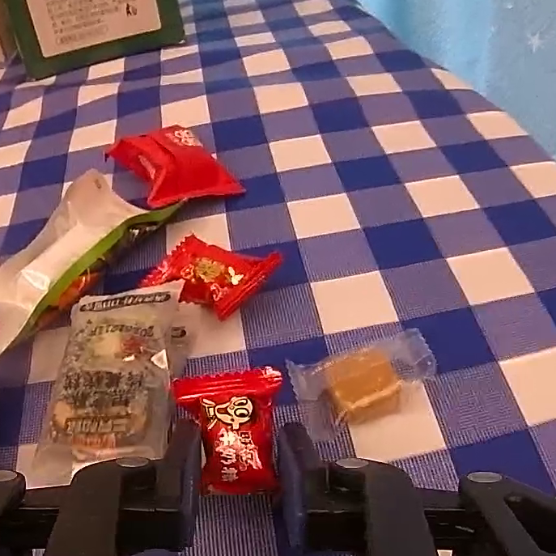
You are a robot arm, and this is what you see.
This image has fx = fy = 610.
[request] the brown cube candy seen at 363,387, width
[reply] roughly 0.023 m
[request] What's farther from the viewpoint: the brown cube candy seen at 363,387 or the small red candy seen at 220,277?
[reply] That would be the small red candy.
